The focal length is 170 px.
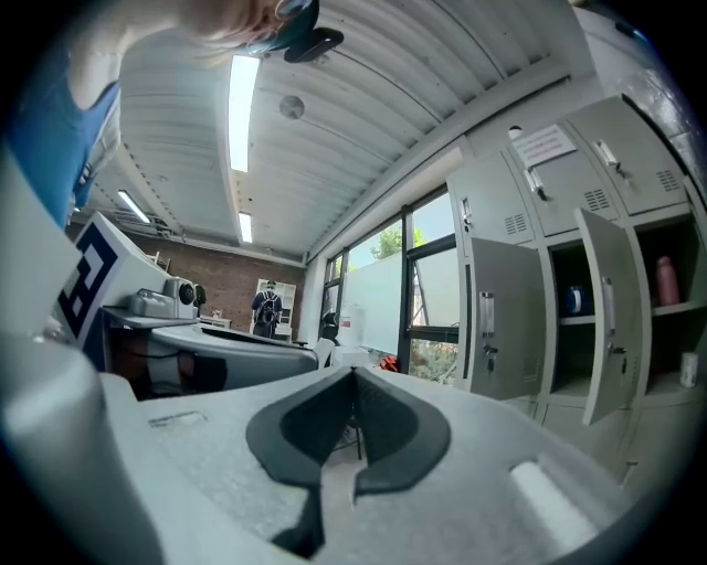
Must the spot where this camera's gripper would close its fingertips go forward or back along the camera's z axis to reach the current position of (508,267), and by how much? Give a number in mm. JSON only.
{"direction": "forward", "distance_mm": 250}

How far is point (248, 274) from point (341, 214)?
125.61 inches

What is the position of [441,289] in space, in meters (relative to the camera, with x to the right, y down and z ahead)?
(0.866, 0.068, 1.566)

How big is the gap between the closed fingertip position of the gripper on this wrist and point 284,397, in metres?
0.050

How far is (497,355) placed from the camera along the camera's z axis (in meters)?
0.312

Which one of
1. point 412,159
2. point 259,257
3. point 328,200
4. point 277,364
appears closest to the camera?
point 277,364

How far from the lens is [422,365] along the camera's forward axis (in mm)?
1685

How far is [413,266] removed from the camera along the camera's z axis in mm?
1865

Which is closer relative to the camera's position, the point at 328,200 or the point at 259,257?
the point at 328,200

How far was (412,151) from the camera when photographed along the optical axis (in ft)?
4.836

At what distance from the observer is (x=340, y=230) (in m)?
3.058

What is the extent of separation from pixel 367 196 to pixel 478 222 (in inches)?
76.24

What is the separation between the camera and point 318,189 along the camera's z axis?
2310 millimetres

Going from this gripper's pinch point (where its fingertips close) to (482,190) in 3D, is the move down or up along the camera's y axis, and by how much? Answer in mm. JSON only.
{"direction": "up", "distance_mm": 435}

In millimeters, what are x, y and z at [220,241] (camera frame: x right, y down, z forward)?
(-3669, -1143, 3760)

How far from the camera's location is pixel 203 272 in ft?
11.945

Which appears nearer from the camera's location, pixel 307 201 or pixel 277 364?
pixel 277 364

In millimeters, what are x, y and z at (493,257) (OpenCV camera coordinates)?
(366, -67, 366)

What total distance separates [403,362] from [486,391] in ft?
4.852

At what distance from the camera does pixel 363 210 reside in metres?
2.415

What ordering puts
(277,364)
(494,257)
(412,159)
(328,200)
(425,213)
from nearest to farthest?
1. (277,364)
2. (494,257)
3. (412,159)
4. (425,213)
5. (328,200)

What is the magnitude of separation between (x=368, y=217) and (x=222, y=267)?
4.168m

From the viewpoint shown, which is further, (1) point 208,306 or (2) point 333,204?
(1) point 208,306

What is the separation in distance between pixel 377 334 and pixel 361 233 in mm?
1757

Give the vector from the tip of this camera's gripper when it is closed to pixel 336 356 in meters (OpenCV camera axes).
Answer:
(-0.175, 0.671, 1.437)

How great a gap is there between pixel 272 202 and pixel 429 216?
8.321 ft

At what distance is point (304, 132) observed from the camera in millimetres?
1398
